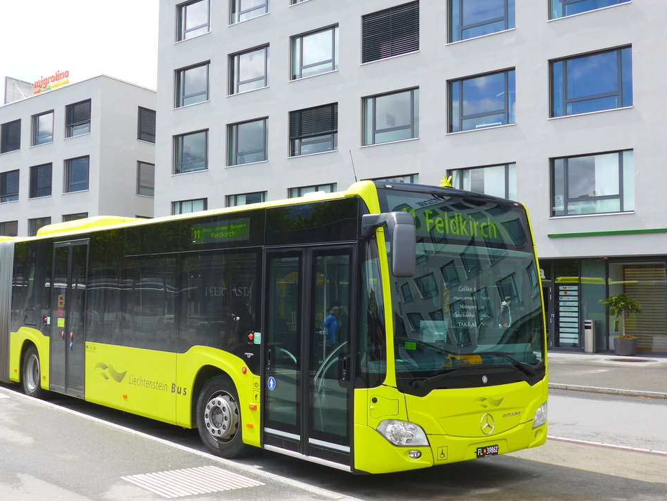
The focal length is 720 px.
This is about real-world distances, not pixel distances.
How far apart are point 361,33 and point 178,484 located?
25.0 m

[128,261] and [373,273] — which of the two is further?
[128,261]

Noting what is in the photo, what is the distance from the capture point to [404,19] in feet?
91.6

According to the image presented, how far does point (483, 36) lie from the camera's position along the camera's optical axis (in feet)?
84.9

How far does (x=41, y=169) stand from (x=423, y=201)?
4307 centimetres

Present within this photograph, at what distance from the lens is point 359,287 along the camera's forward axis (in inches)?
255

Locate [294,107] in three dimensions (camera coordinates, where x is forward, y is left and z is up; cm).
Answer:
(3088, 166, 610)

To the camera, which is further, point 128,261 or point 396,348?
point 128,261

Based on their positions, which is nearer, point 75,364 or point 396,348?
point 396,348

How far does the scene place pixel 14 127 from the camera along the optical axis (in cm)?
4779

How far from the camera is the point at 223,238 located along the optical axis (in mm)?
8153

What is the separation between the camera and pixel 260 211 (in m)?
7.72

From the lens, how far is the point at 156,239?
931cm

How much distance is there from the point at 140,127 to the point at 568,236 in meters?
28.3

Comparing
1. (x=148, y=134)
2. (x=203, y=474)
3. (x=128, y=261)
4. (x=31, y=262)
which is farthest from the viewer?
(x=148, y=134)

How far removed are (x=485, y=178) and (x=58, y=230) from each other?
17092 millimetres

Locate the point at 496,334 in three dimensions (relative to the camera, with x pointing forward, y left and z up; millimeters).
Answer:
(6883, -1538, -789)

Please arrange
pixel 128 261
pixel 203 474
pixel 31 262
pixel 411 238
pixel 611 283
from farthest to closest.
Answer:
1. pixel 611 283
2. pixel 31 262
3. pixel 128 261
4. pixel 203 474
5. pixel 411 238

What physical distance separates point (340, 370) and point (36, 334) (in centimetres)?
773

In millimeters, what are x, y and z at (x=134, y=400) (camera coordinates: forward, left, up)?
(9479, 2639, -1990)

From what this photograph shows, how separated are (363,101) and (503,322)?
2289 cm

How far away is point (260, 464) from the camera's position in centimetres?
765

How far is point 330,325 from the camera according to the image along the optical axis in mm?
6714
